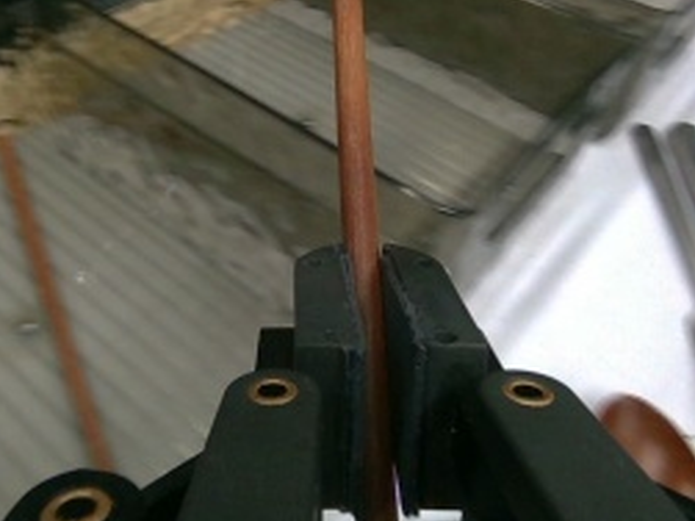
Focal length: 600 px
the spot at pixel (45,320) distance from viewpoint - 24.3cm
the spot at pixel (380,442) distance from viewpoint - 8.9cm
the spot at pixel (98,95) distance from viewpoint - 24.4cm
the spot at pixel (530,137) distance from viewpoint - 34.3cm
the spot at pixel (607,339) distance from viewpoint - 26.5cm
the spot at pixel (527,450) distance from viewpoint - 6.3cm
